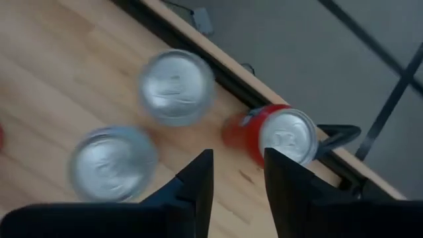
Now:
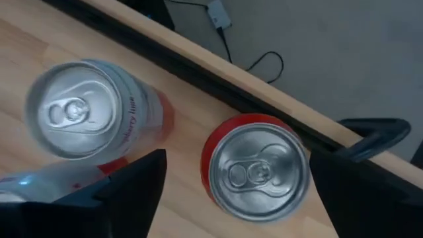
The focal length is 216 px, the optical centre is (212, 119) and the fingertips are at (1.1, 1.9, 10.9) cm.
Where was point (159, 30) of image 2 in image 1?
[195, 34]
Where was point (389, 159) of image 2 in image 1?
[343, 153]
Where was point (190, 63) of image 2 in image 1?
[221, 66]
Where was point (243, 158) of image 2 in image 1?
[278, 130]
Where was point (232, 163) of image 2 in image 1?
[272, 132]
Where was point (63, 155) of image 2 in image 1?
[161, 114]
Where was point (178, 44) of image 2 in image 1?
[210, 49]
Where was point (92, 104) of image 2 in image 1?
[187, 82]
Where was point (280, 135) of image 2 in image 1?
[300, 117]
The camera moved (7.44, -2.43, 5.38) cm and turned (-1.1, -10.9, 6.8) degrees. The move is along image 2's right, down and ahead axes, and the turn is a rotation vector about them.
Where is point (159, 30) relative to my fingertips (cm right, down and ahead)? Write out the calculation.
In image 1: (195, 34)
Lens distortion: small
Without the rotation = (195, 34) rotated by (1.1, 10.9, -6.8) degrees = (226, 29)
Parallax in x = 226 - 159 = 67 px
Pixels from centre = 226 - 212 = 14 px
Depth = (focal length * move right - pixels from centre * move ahead) / parallax = (216 * 7.44 - 14 * 5.38) / 67 = (1607.04 - 75.32) / 67 = 1531.72 / 67 = 22.9 cm
Right of the camera = (x - centre x) * depth / focal length = (159 - 212) * 22.9 / 216 = -5.6 cm
Down from the camera = (y - centre y) * depth / focal length = (30 - 119) * 22.9 / 216 = -9.4 cm
From the fingertips = (right, down, depth) - fingertips = (-5.6, -9.4, 22.9) - (1.1, 1.9, 10.9) = (-6.7, -11.3, 12.0) cm
Would the fingertips close on that exact spot? no
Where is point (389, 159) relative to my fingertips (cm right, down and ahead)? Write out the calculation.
In image 1: (343, 153)
Lens distortion: small
Without the rotation = (343, 153) rotated by (1.1, 10.9, -6.8) degrees = (411, 133)
Parallax in y = 133 - 159 = -26 px
Pixels from centre = 133 - 119 = 14 px
Depth = (focal length * move down - pixels from centre * move ahead) / parallax = (216 * (-2.43) - 14 * 5.38) / (-26) = (-524.88 - 75.32) / (-26) = -600.2 / (-26) = 23.1 cm
Right of the camera: about 19.2 cm
Down from the camera: about 4.4 cm
From the fingertips = (right, down, depth) - fingertips = (19.2, 4.4, 23.1) - (1.1, 1.9, 10.9) = (18.1, 2.5, 12.2) cm
Would the fingertips close on that exact spot? no
